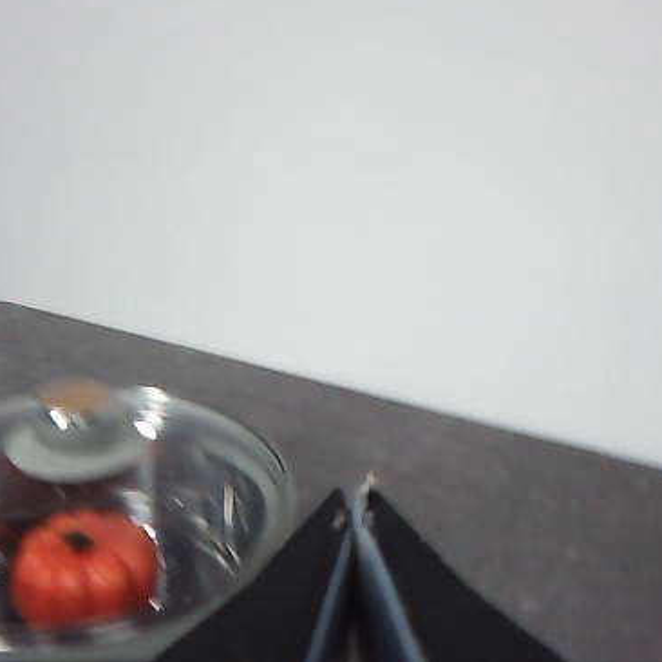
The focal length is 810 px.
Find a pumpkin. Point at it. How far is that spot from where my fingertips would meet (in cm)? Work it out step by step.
Where the fingertips would meet: at (353, 509), depth ≈ 13.4 cm
Pumpkin: at (84, 567), depth ≈ 44.8 cm
Forward = object depth - fingertip depth = 44.8 - 13.4 = 31.4 cm
Right of the fingertips ≈ -14.8 cm
Down from the fingertips ≈ 9.2 cm
Straight-line distance = √(forward² + right² + down²) = √(31.4² + (-14.8)² + 9.2²) = 35.9 cm
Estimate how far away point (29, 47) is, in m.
0.958
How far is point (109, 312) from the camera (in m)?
1.057
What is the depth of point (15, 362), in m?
0.934
